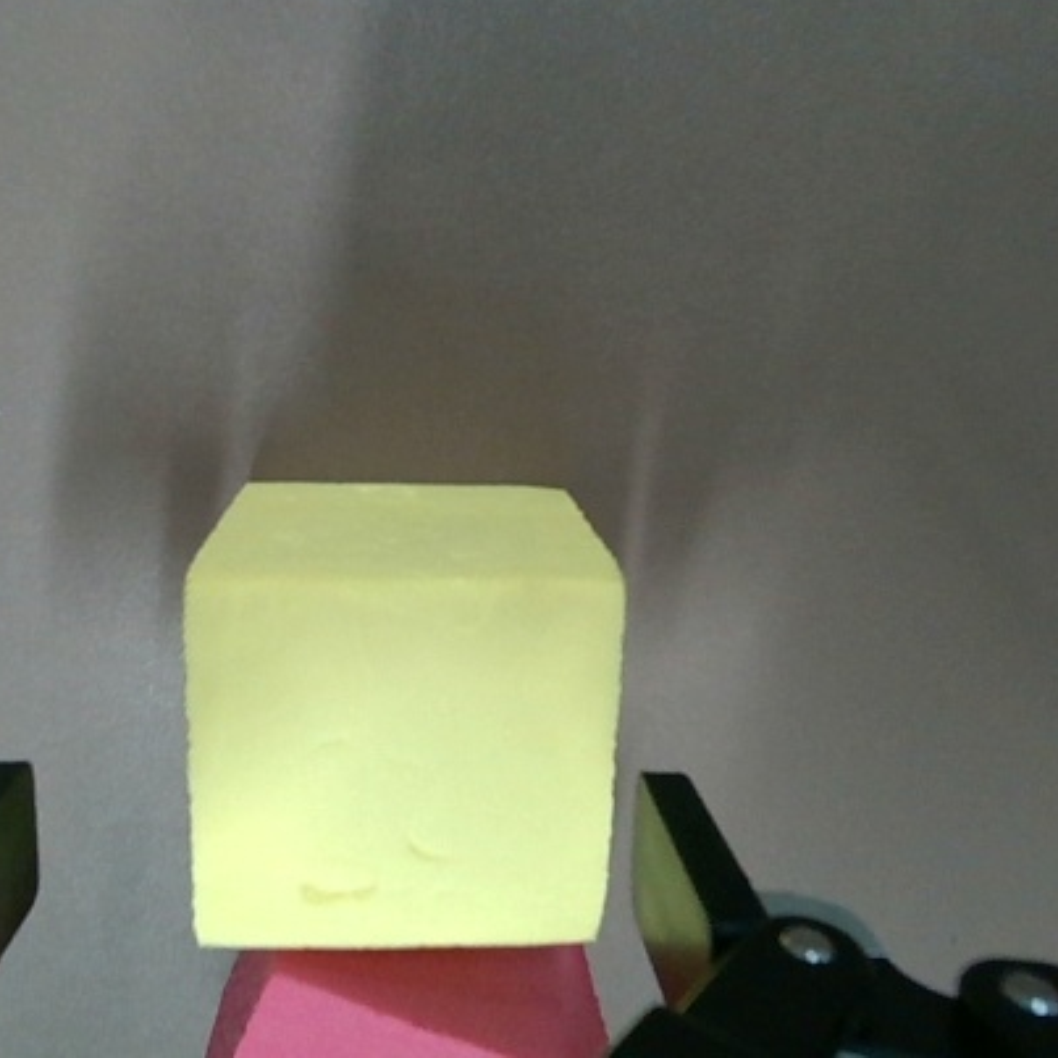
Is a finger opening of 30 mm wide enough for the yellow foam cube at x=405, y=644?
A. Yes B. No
B
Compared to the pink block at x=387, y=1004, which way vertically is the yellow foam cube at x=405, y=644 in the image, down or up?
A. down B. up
B
